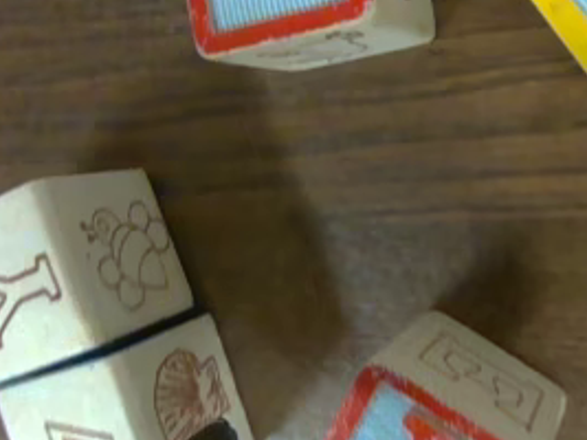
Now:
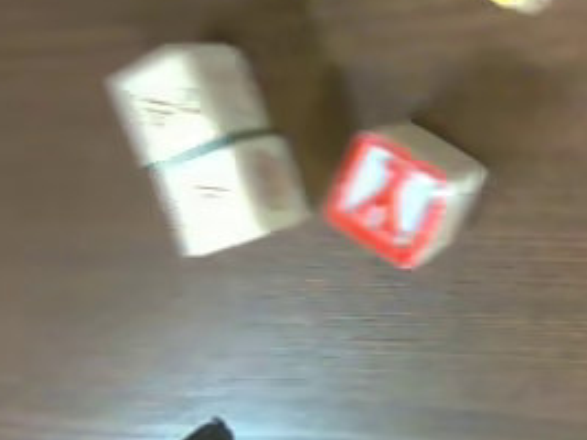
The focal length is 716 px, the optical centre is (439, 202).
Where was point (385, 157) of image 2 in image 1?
[408, 409]
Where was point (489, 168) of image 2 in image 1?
[571, 393]
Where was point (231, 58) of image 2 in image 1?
[134, 194]
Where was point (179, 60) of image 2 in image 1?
[31, 209]
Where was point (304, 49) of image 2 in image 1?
[257, 181]
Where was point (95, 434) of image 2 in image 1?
out of view
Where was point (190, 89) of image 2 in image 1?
[49, 260]
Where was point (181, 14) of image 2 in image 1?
[57, 116]
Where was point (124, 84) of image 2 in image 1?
out of view
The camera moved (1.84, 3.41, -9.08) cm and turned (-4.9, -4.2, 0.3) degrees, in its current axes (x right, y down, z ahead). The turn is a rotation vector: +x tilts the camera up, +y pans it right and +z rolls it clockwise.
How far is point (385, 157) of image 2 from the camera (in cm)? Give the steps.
In image 1: (408, 409)
Lens distortion: small
Without the rotation = (408, 409) rotated by (4.9, 4.2, -0.3) degrees = (462, 344)
Shift in y = 344 − 157 = 187 px
Pixels from centre = 344 − 202 = 142 px
Depth = (focal length × move down − pixels from centre × move ahead) / shift = (716 × 3.41 − 142 × (-9.08)) / 187 = (2441.56 − (-1289.36)) / 187 = 3730.92 / 187 = 20.0 cm
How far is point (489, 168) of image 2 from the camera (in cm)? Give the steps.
In image 1: (571, 393)
Lens distortion: small
Without the rotation = (571, 393) rotated by (4.9, 4.2, -0.3) degrees = (624, 330)
Shift in y = 330 − 168 = 162 px
Pixels from centre = 330 − 202 = 128 px
Depth = (focal length × move down − pixels from centre × move ahead) / shift = (716 × 3.41 − 128 × (-9.08)) / 162 = (2441.56 − (-1162.24)) / 162 = 3603.8 / 162 = 22.2 cm
